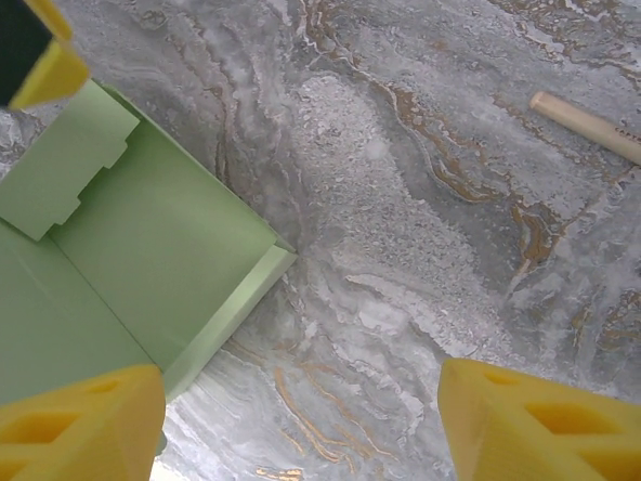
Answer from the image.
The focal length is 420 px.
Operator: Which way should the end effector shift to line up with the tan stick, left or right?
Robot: right
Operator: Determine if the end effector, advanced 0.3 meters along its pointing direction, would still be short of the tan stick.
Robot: no
